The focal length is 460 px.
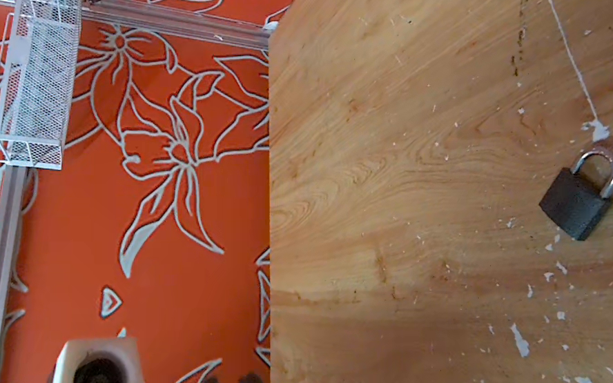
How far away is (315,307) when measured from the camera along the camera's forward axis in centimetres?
64.1

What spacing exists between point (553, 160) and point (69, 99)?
23.63 inches

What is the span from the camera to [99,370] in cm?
19.4

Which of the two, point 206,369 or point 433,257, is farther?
point 206,369

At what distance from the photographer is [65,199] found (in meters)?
0.722

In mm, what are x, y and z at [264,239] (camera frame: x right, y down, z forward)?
(-84, 78, 862)

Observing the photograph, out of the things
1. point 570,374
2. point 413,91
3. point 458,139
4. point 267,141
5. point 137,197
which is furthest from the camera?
point 267,141

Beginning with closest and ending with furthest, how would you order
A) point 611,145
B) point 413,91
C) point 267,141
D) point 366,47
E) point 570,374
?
point 611,145 < point 570,374 < point 413,91 < point 366,47 < point 267,141

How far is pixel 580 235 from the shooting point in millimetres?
309

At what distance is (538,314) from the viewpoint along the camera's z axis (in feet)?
1.128

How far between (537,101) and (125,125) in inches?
25.72

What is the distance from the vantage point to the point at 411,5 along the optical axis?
0.481 m

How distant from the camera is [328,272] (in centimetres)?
61.2

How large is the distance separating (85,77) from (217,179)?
294 millimetres

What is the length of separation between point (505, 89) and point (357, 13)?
0.857ft

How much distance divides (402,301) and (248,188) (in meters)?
0.451

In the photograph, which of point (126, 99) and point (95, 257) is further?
point (126, 99)

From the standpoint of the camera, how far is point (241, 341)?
0.811m

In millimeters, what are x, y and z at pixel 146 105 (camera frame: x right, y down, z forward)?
(-297, -149, 807)

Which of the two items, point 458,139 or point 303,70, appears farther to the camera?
point 303,70

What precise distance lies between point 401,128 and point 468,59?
0.328 ft

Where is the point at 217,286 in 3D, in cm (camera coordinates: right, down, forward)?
(-15.8, 15.1, 80.9)

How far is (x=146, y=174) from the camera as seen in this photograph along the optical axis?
2.583 ft
